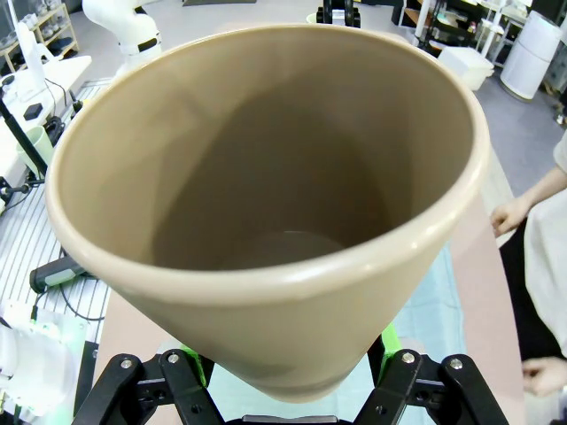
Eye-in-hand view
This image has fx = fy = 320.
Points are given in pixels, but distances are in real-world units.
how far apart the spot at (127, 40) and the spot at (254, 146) 32 in
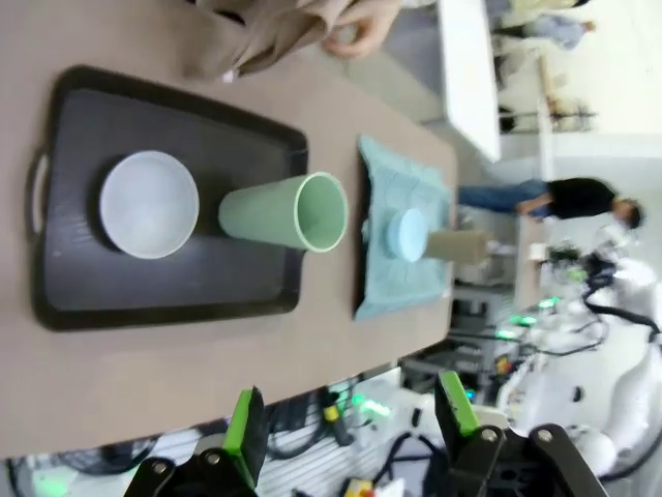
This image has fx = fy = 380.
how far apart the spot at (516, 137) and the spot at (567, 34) 53 in
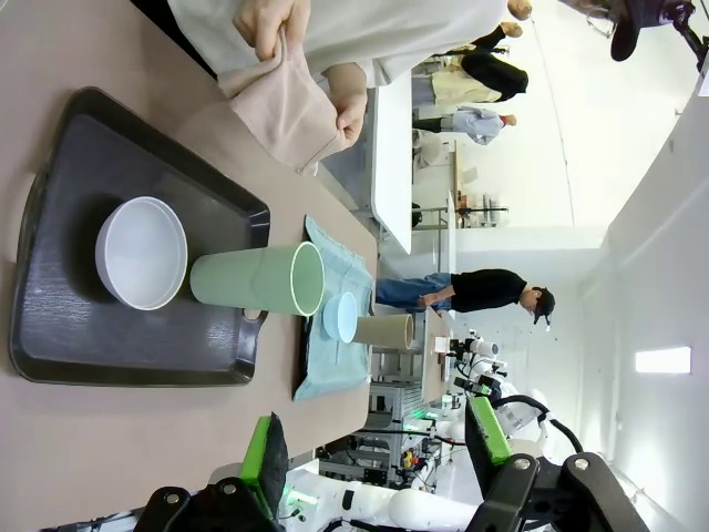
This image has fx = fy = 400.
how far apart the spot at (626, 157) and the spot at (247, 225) 185 in
